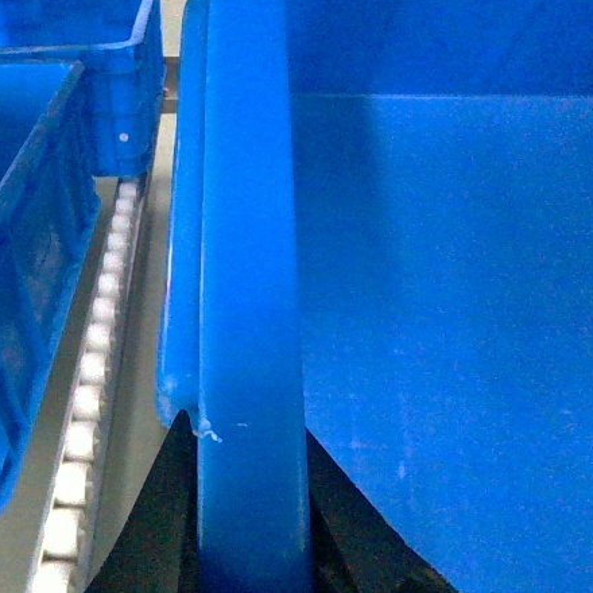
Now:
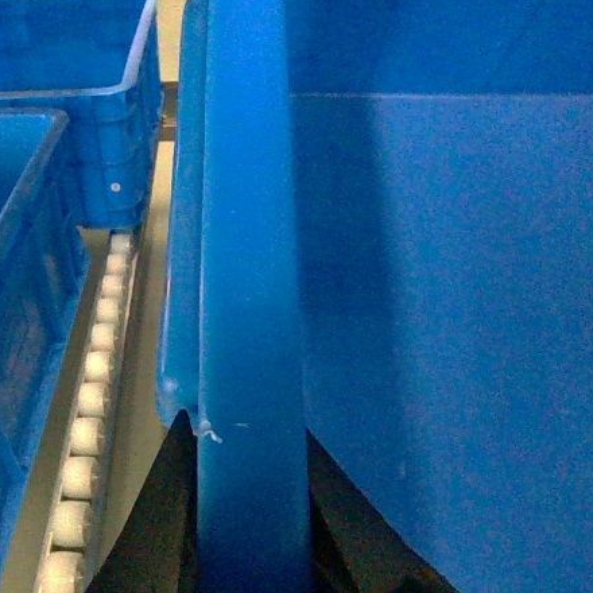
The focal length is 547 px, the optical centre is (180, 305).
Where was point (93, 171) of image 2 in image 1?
[104, 122]
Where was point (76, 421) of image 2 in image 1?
[90, 325]
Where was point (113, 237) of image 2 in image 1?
[121, 186]
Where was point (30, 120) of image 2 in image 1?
[50, 69]
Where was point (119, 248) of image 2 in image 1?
[126, 195]
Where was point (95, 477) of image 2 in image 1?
[107, 368]
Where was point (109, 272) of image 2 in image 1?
[118, 213]
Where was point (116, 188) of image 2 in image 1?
[124, 138]
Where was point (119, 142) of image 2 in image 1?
[127, 93]
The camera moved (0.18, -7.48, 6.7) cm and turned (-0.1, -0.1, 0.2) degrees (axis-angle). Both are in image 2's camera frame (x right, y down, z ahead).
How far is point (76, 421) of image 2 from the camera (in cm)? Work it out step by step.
In image 1: (90, 325)
Lens distortion: small
Corrected for the turn = (90, 325) rotated by (0.1, 0.1, -0.2) degrees = (91, 324)
Disparity in y = 324 − 421 = -97 px
Pixels from centre = 324 − 305 = 19 px
Depth = (focal length × move down − pixels from centre × move ahead) ÷ disparity = (547 × (-7.48) − 19 × 6.7) ÷ (-97) = (-4091.56 − 127.3) ÷ (-97) = -4218.86 ÷ (-97) = 43.5 cm
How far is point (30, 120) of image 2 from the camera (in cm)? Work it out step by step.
In image 1: (50, 69)
Lens distortion: small
Corrected for the turn = (50, 69) rotated by (0.1, 0.1, -0.2) degrees = (50, 68)
Disparity in y = 68 − 120 = -52 px
Pixels from centre = 68 − 305 = -237 px
Depth = (focal length × move down − pixels from centre × move ahead) ÷ disparity = (547 × (-7.48) − (-237) × 6.7) ÷ (-52) = (-4091.56 − (-1587.9)) ÷ (-52) = -2503.66 ÷ (-52) = 48.1 cm
